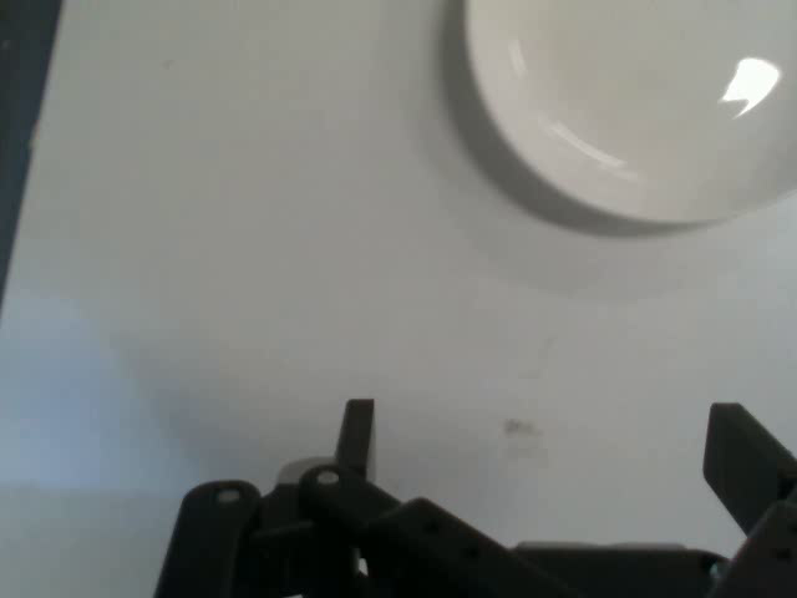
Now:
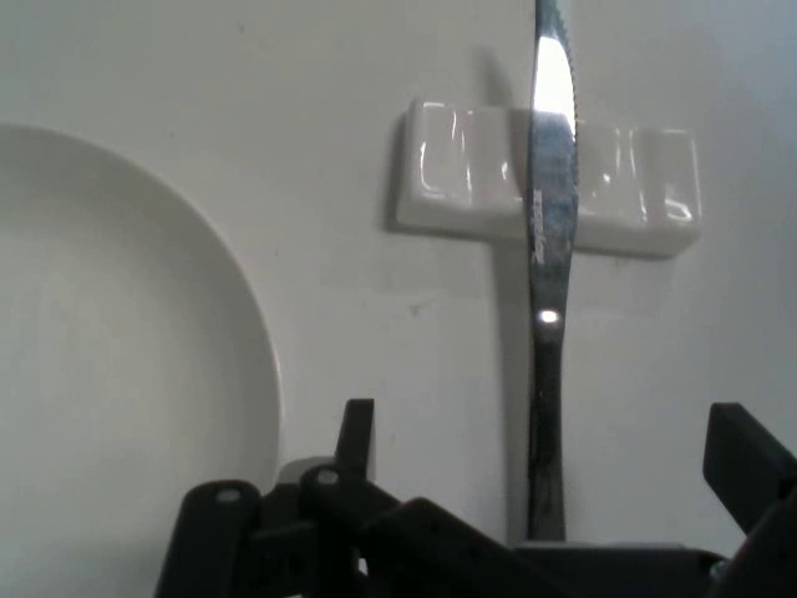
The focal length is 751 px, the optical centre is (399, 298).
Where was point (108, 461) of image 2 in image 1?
[745, 38]
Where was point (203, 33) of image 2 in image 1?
out of view
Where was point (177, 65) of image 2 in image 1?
out of view
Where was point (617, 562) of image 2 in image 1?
on the gripper
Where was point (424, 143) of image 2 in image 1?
out of view
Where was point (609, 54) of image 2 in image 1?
out of view
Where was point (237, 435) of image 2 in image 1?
out of view
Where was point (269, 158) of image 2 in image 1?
out of view
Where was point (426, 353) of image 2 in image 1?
out of view
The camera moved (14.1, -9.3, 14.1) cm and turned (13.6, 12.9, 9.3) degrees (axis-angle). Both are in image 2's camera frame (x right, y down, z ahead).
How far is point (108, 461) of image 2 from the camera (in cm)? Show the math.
Same point in image 1: (745, 38)
Lens distortion: small
Corrected for the turn = (745, 38) rotated by (-13.6, -12.9, -9.3) degrees = (517, 203)
Shift in x = 517 - 108 = 409 px
Pixels from centre = 517 - 399 = 118 px
Depth = (focal length * move right - pixels from centre * move ahead) / shift = (751 * 14.1 - 118 * 14.1) / 409 = (10589.1 - 1663.8) / 409 = 8925.3 / 409 = 21.8 cm
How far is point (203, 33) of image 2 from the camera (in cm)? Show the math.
Same point in image 1: out of view, so can't triangulate
Depth by eye ~ 26.6 cm
